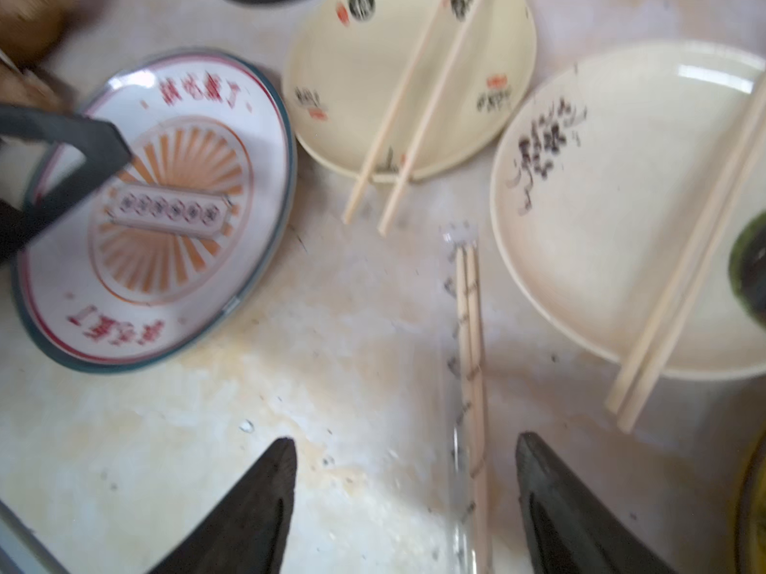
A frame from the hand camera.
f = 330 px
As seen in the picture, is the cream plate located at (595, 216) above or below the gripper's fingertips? above
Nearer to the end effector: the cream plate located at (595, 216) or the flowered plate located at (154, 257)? cream plate
